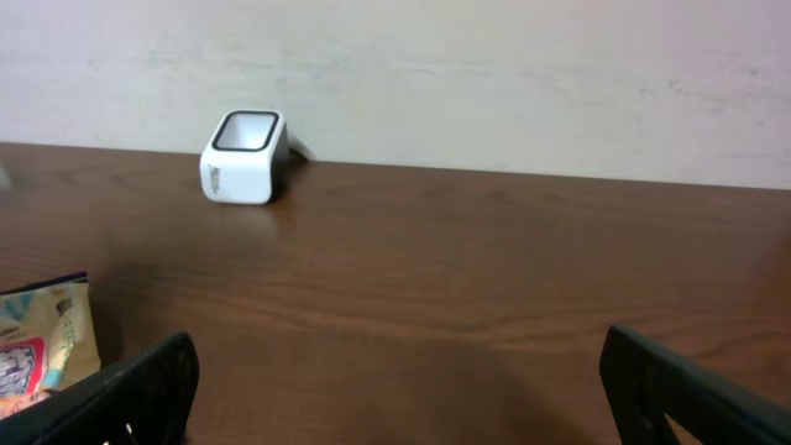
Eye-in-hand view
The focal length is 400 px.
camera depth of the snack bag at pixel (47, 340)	26.8 cm
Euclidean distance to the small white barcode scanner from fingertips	43.5 cm
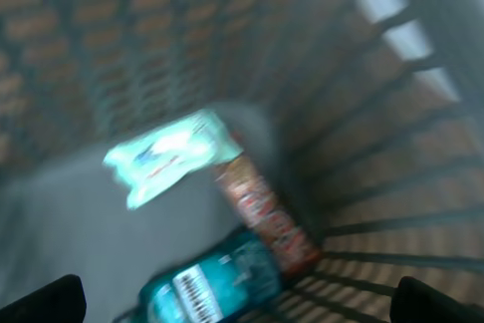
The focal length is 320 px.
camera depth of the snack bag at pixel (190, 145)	35.0 cm
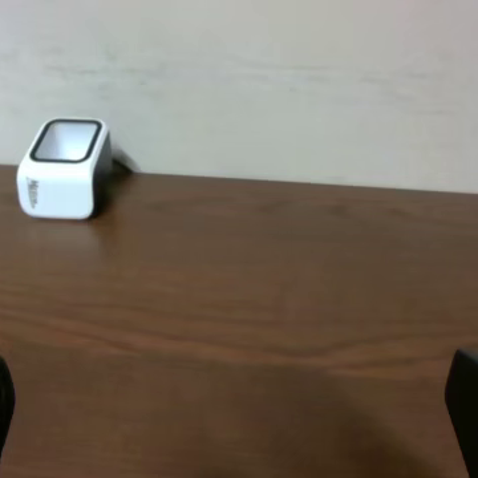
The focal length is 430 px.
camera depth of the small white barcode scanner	47.6 cm
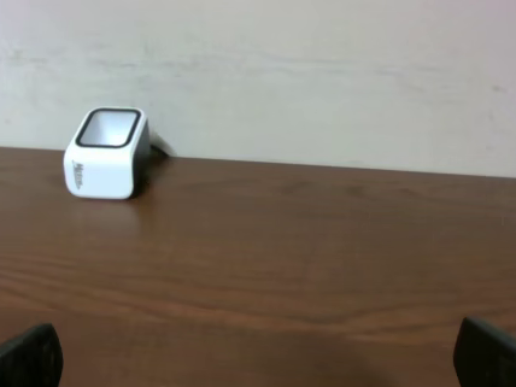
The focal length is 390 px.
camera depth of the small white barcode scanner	47.6 cm
